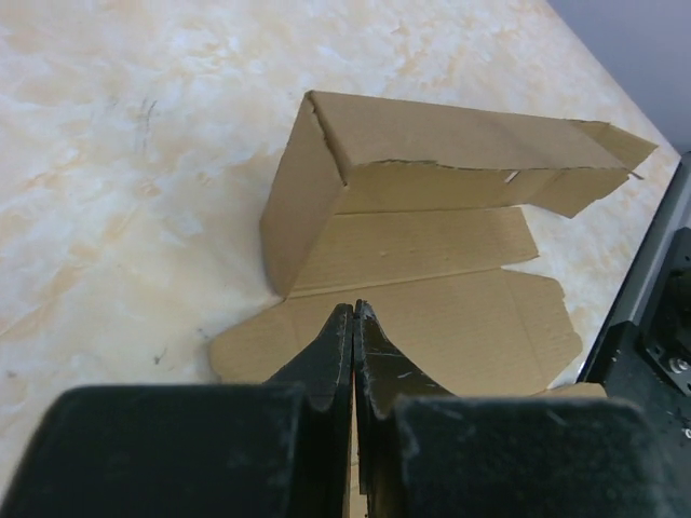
Prompt: checking depth order, pixel [472, 332] or pixel [654, 78] nearer the camera? Format: JSON
Response: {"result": "pixel [472, 332]"}

Prompt: depth from camera for pixel [113, 202]
Measure in cm. Roughly is fine. Format: JSON
Response: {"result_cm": 21}

Prompt: What's the depth to pixel [517, 214]? Measure in cm. Roughly is fine. Format: JSON
Response: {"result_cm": 34}

